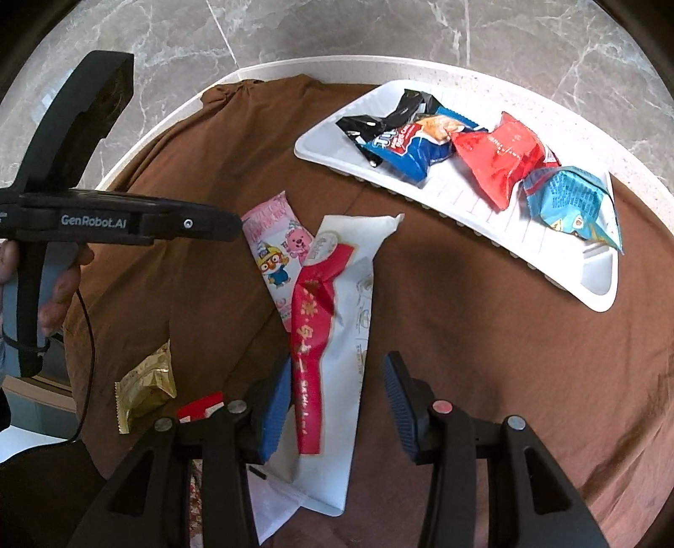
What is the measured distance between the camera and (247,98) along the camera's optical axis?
1.032 feet

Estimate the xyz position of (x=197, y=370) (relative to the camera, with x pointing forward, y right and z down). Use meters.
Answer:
(0.150, -0.094, 0.053)

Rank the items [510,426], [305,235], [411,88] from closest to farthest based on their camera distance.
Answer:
[510,426], [305,235], [411,88]

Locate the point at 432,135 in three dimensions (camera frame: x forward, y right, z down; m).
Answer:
(0.155, 0.070, -0.114)

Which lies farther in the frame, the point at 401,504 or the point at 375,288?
the point at 375,288

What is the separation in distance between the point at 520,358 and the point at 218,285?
201 millimetres

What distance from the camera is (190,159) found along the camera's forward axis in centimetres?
27.1

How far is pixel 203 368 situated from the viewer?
151mm

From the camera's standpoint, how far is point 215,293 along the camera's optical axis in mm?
171

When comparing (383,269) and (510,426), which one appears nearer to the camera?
(510,426)

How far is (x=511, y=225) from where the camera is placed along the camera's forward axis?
147mm

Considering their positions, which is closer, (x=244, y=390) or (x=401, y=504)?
(x=401, y=504)

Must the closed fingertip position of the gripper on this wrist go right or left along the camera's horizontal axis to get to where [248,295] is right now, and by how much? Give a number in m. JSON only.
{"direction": "left", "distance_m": 0.060}

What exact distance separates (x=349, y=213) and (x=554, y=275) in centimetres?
14.2

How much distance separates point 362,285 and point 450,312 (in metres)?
0.054

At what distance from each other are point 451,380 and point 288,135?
273 mm

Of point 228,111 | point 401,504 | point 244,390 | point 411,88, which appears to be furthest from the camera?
point 228,111

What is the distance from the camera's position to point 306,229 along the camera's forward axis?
180 millimetres

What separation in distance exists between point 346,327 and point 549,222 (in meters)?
0.157

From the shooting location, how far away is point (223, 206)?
0.684ft

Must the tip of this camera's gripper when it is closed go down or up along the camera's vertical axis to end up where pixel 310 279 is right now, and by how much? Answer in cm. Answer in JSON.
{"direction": "up", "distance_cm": 4.2}

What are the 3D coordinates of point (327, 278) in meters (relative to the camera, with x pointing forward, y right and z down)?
(0.117, -0.004, -0.006)

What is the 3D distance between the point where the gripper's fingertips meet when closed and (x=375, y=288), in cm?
4.9

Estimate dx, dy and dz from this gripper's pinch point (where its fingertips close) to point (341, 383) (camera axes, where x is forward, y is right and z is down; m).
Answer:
(-0.011, 0.001, 0.008)

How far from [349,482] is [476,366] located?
0.297 ft

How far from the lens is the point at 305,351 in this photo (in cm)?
11.3

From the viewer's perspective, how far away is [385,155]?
16.0cm
